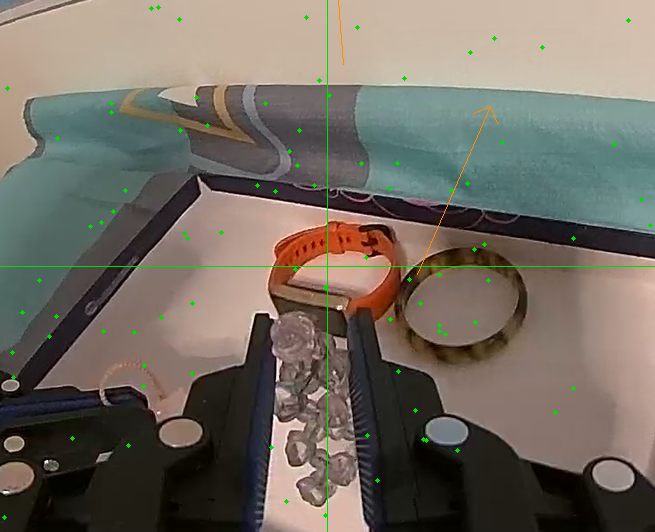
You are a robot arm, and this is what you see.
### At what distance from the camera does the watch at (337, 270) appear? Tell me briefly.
Relative to the camera, the watch at (337, 270) sits at a depth of 293 millimetres.

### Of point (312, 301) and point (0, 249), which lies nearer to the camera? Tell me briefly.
Of point (312, 301) and point (0, 249), the camera is closer to point (312, 301).

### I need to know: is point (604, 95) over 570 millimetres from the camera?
no

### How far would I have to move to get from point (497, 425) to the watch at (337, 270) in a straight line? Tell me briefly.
The direct distance between point (497, 425) and the watch at (337, 270) works out to 122 millimetres.

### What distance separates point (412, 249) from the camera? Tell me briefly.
In this image, the depth of point (412, 249) is roughly 280 millimetres.

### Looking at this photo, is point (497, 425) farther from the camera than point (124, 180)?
no

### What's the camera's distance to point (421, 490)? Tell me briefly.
Point (421, 490) lies at roughly 78 millimetres from the camera.

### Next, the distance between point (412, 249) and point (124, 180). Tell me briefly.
Taking depth into account, point (412, 249) and point (124, 180) are 268 millimetres apart.

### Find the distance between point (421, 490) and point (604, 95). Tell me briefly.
The vector from point (421, 490) to point (604, 95) has a length of 261 millimetres.

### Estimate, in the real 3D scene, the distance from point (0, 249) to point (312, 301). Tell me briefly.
Point (0, 249) and point (312, 301) sit about 327 millimetres from each other.

